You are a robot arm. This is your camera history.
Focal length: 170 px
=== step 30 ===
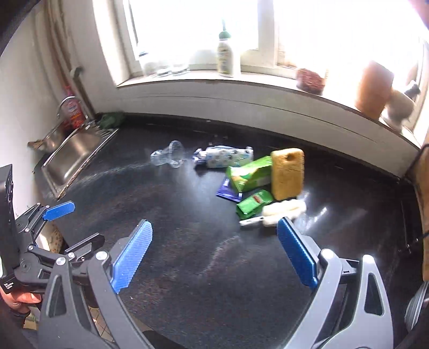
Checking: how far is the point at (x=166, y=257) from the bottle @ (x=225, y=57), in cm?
Approx. 46 cm.
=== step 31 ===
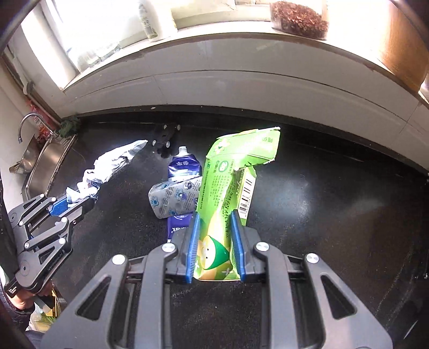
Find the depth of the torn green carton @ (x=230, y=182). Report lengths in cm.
Approx. 11 cm.
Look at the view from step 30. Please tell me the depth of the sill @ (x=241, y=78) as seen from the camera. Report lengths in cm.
Approx. 35 cm.
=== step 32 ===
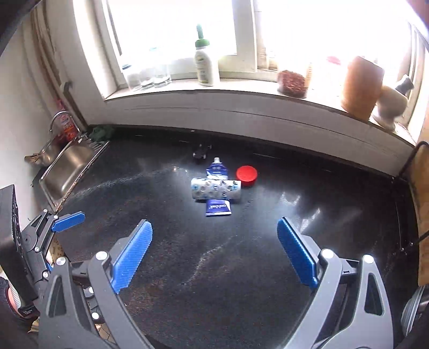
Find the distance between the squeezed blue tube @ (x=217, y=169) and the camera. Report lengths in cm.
Approx. 41 cm.
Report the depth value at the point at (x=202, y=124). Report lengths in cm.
Approx. 46 cm.
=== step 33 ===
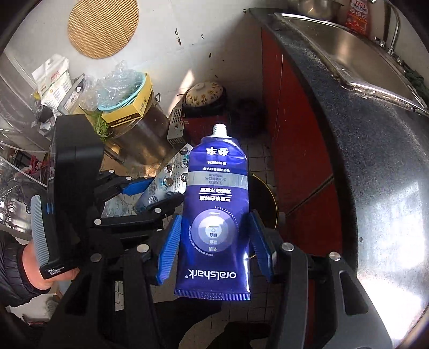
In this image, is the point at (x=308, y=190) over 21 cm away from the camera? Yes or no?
Yes.
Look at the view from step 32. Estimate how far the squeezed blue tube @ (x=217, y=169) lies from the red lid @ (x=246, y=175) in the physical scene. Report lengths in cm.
Approx. 7 cm.
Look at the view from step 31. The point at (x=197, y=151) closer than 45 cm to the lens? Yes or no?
Yes.
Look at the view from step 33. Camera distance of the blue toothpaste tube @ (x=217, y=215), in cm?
Approx. 11 cm.
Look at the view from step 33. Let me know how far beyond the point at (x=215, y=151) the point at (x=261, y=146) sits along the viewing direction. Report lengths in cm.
Approx. 86 cm.
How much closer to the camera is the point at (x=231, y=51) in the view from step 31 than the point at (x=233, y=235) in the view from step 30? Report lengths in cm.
13 cm.
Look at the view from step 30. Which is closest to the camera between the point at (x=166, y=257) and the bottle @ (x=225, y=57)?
The point at (x=166, y=257).
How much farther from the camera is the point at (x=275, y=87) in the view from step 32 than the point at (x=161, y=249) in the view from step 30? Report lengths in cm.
5 cm.
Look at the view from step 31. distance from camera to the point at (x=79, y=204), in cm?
Approx. 14 cm.
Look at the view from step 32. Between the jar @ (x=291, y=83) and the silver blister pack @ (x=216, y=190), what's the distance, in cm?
Approx. 29 cm.
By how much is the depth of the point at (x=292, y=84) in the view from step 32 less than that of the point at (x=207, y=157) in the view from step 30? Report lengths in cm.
10 cm.
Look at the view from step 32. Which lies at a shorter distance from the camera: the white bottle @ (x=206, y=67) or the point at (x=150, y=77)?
The white bottle @ (x=206, y=67).
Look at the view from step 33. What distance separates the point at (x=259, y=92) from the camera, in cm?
Approx. 94 cm.
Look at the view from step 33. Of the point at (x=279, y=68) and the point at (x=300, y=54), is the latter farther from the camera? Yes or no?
No.
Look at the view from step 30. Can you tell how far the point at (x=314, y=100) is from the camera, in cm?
Approx. 30 cm.
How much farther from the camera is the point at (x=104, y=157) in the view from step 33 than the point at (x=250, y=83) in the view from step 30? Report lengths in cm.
59 cm.
